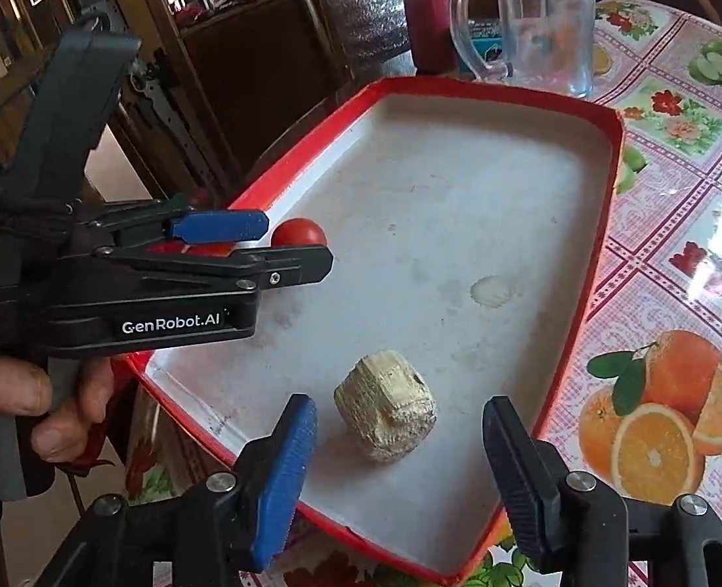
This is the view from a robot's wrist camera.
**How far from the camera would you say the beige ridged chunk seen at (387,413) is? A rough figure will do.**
roughly 14 centimetres

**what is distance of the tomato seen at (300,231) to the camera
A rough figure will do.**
roughly 22 centimetres

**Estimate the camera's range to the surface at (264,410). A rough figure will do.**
roughly 18 centimetres

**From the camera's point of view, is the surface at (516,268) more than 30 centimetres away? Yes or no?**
no

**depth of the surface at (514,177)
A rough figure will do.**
roughly 24 centimetres

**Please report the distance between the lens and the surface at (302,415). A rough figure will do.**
roughly 11 centimetres

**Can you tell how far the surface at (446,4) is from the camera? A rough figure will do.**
roughly 38 centimetres

